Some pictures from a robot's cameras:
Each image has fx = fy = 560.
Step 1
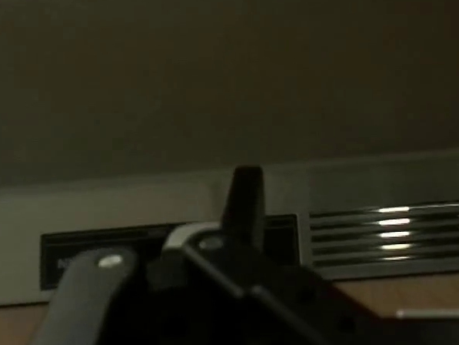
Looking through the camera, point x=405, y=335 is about 3.2in away.
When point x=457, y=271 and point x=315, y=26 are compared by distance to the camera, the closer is point x=315, y=26.
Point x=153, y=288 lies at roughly 4.5in from the camera.
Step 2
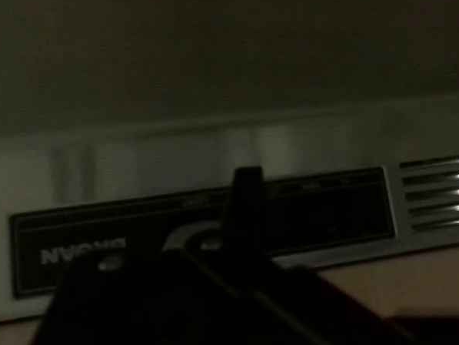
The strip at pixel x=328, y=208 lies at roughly 8.9in from the camera.
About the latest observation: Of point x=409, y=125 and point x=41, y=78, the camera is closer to point x=41, y=78.
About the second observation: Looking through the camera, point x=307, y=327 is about 3.3in away.
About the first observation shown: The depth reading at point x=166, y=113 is 10.8in.
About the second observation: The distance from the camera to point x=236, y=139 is 9.0in.
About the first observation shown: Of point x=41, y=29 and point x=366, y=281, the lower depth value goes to point x=41, y=29.
